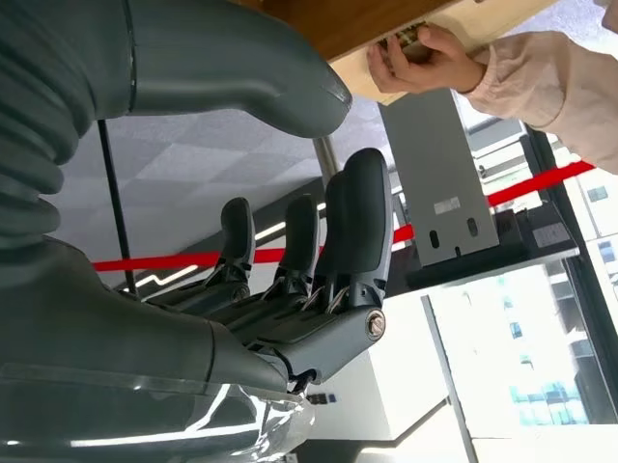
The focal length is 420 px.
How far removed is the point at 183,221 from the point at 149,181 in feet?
3.185

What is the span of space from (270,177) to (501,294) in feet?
7.513

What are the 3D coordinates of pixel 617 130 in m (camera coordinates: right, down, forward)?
(0.439, -0.144, 0.557)

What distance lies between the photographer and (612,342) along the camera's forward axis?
2.817 m

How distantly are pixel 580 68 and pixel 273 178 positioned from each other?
2.615 m

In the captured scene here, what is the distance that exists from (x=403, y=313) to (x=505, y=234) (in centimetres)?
271.5

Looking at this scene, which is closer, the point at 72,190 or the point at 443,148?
the point at 443,148

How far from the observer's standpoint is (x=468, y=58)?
0.486 m

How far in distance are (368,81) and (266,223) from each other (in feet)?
10.445

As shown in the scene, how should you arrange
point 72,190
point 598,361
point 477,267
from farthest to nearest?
point 598,361 > point 72,190 > point 477,267

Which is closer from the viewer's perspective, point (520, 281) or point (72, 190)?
point (72, 190)

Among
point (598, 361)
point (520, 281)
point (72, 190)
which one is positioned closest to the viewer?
point (72, 190)

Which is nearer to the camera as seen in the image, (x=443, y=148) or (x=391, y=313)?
(x=443, y=148)

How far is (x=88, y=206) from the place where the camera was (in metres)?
2.649

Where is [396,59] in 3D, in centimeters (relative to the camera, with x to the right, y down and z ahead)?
(9.4, -18.6, 44.3)

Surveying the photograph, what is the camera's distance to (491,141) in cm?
318.5

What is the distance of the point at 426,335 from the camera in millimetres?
3759

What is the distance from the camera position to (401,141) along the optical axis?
1.121m

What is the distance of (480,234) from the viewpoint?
0.977 meters

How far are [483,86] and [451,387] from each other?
12.398ft

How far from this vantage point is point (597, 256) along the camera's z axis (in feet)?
9.829

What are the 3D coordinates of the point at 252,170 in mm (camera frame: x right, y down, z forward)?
(-370, -407, 2810)

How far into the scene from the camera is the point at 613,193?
294.2 centimetres
